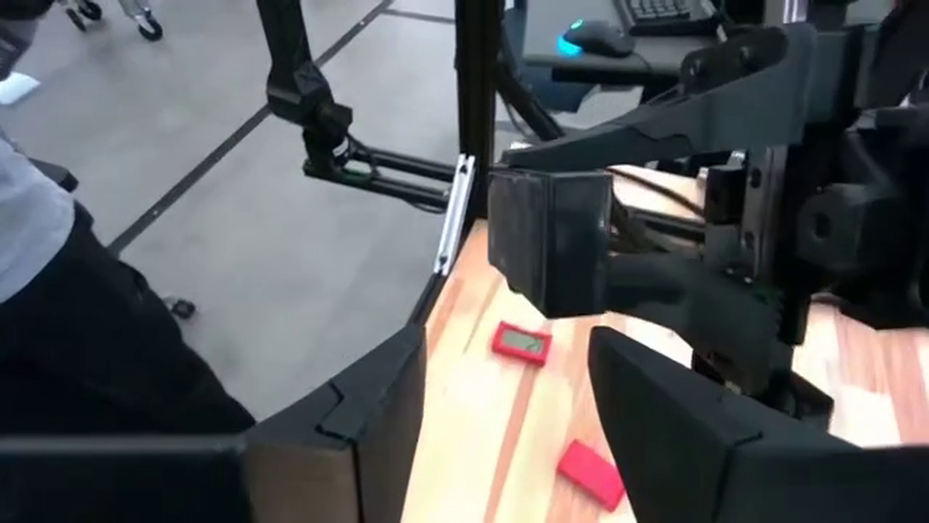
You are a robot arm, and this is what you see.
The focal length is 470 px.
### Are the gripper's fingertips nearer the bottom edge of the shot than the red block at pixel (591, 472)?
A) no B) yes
A

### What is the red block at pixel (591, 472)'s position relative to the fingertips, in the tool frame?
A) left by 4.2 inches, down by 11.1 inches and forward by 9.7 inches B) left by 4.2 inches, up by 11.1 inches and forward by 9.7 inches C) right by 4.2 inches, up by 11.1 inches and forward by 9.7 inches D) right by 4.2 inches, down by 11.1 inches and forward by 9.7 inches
D

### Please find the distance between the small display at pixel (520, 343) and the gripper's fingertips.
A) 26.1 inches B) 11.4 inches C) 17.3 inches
C

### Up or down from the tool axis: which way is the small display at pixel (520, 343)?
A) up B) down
B

